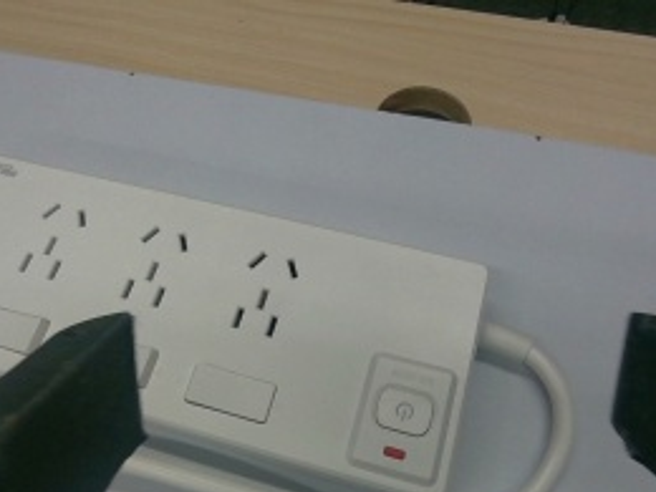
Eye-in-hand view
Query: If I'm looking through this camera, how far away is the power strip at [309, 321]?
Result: 19.2 centimeters from the camera.
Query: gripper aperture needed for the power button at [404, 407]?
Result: 1.8 centimeters wide.
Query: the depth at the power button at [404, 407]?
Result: Somewhere near 17.7 centimeters.
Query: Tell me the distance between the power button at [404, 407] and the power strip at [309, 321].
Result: Roughly 4.4 centimeters in a straight line.
